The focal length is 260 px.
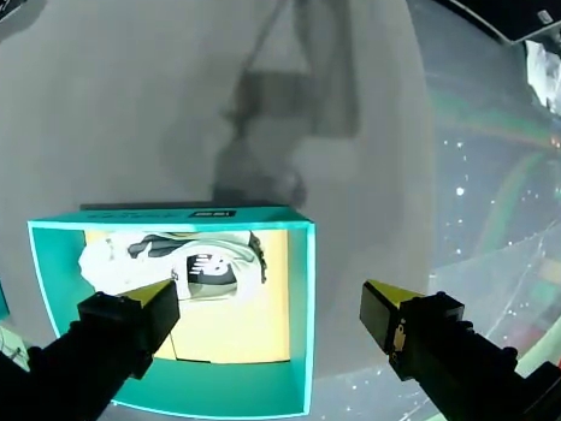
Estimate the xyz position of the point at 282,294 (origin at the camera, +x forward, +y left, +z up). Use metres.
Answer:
(0.400, -0.003, -0.136)

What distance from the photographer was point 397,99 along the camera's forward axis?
0.391 m

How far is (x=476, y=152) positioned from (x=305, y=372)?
1.652 m

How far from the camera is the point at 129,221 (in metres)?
0.248

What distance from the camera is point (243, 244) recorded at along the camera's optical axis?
1.089ft

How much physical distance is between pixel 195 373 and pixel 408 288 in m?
0.424

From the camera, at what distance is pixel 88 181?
347 millimetres

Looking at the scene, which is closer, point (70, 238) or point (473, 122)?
point (70, 238)

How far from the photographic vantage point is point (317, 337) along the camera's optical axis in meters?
0.423

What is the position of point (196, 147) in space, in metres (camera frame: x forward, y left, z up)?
(0.364, 0.127, 0.095)

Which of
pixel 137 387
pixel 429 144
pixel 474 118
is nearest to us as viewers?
pixel 137 387

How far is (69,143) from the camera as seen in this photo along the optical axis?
0.333 metres

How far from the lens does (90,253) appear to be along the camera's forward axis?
0.294m

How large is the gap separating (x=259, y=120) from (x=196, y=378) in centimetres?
44.3

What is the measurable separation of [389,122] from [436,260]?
1.204 metres

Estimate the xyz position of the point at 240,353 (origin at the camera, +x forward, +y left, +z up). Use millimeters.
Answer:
(401, 71, -256)

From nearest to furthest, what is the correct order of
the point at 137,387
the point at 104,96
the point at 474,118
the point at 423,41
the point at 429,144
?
the point at 137,387
the point at 104,96
the point at 429,144
the point at 423,41
the point at 474,118

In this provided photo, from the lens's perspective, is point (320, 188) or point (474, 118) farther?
point (474, 118)

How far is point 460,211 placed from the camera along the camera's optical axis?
49.51 inches

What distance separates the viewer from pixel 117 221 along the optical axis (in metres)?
0.245

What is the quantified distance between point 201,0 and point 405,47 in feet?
1.310

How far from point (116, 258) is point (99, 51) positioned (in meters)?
0.381

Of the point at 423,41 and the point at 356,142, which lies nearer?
the point at 356,142
